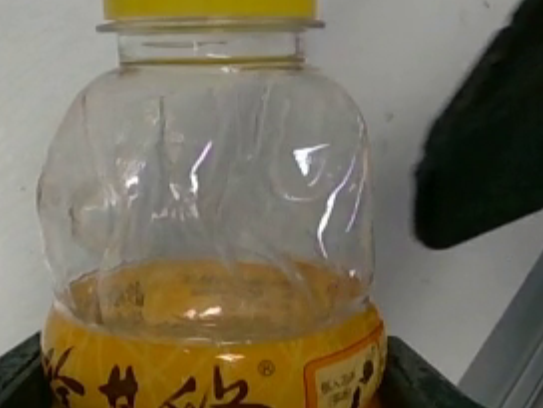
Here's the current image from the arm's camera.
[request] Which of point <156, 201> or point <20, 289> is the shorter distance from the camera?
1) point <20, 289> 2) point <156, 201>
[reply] 2
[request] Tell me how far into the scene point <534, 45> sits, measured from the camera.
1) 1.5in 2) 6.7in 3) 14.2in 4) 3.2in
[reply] 4
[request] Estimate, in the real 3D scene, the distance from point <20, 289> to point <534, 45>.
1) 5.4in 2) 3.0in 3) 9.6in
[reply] 3
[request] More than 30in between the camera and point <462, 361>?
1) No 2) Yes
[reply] 1
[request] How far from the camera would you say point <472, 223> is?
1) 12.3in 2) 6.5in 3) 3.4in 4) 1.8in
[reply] 3
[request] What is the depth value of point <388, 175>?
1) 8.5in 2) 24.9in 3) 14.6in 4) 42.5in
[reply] 3
